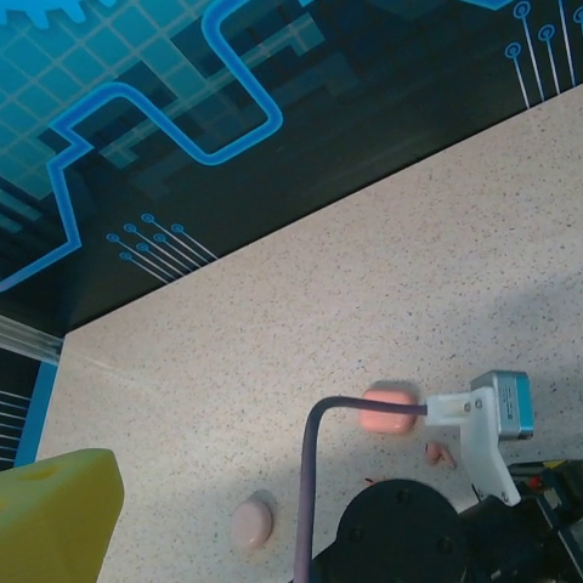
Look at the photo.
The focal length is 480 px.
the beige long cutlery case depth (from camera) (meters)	Not in this picture.
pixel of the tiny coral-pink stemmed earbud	(440,454)
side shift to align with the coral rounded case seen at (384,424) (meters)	right: 0.034
